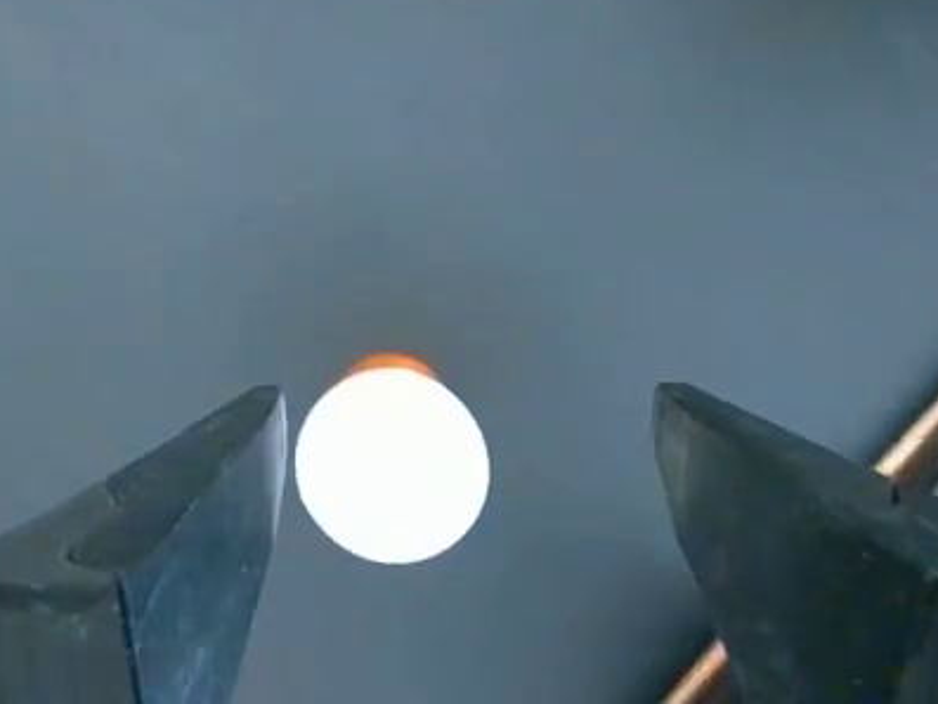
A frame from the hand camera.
Question: open gripper how much for the upright orange bottle?
A. 0.015 meters B. 0.033 meters C. 0.049 meters D. 0.022 meters
Answer: C. 0.049 meters

Question: camera to the upright orange bottle distance pls
A. 0.064 meters B. 0.187 meters C. 0.110 meters
Answer: B. 0.187 meters

